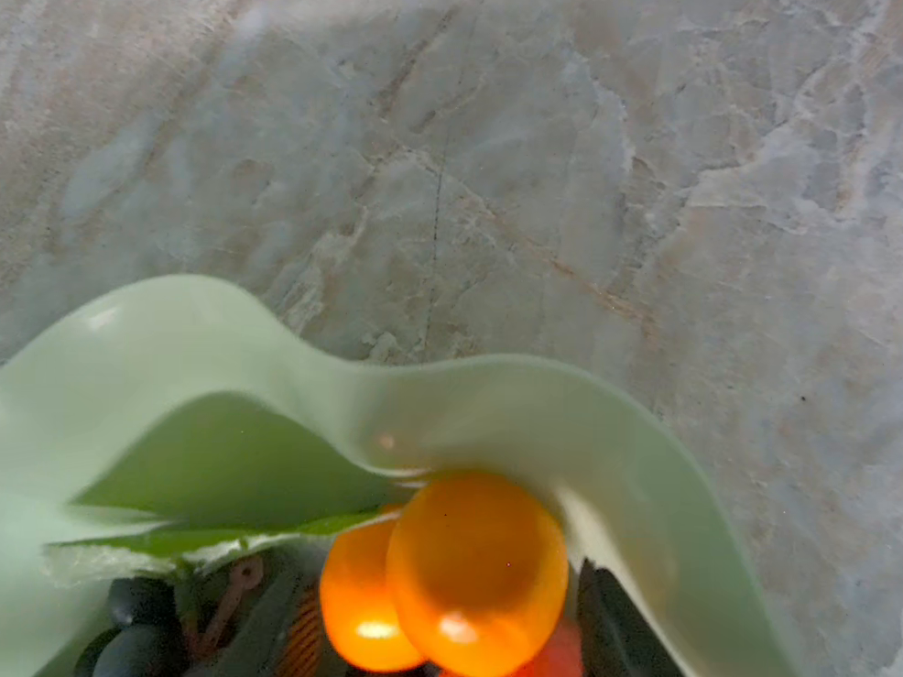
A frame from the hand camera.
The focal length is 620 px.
The separation between the fingertips and the mint-green fruit bowl at <28, 455> measures 8 centimetres.
Relative to the end effector, the orange at <371, 642> falls on the left.
Relative to where the jaws point in the wrist view, the orange at <371, 642> is 4 centimetres down.
To be level with the orange at <371, 642>, the gripper must still advance 2 centimetres.
